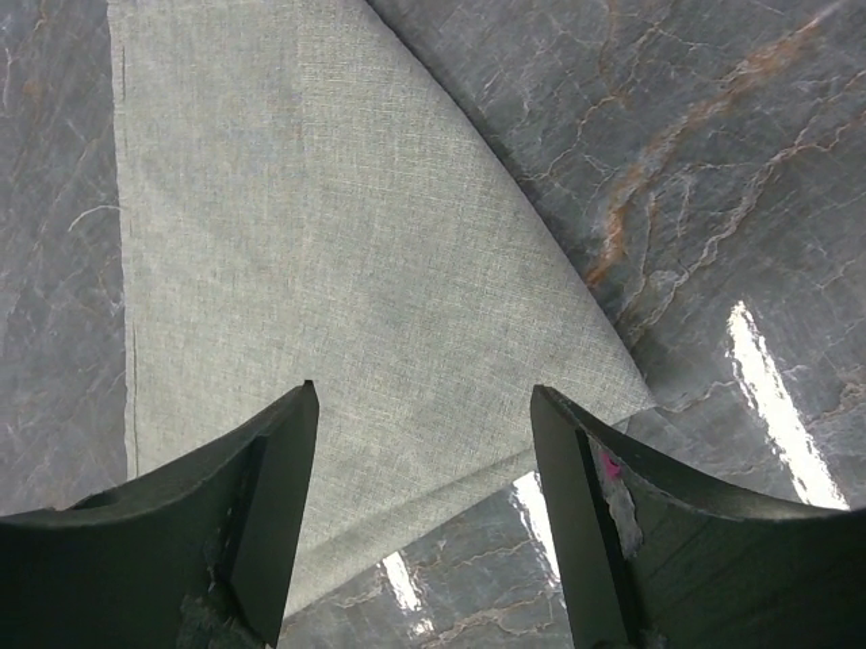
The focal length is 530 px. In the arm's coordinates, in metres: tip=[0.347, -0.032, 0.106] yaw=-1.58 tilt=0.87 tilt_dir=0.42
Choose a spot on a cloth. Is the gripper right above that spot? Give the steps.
Cloth: at (326, 230)
Where the gripper would land: (511, 357)
Error right in the picture ≈ -0.100 m
Error up in the picture ≈ 0.058 m
Picture right, in the arm's axes = (cos(yaw), sin(yaw)) = (cos(-1.58), sin(-1.58)) = (-0.009, -1.000)
Picture up, in the arm's axes = (-sin(yaw), cos(yaw)) = (1.000, -0.009)
Move = error right × picture right + error up × picture up = -0.100 × (-0.009, -1.000) + 0.058 × (1.000, -0.009) = (0.059, 0.099) m
Goal = tip + move = (0.347, -0.032) + (0.059, 0.099) = (0.406, 0.067) m
Distance to move = √(0.059² + 0.099²) = 0.115 m
Lined up (within 0.02 m)? 0.115 ≥ 0.02, so no
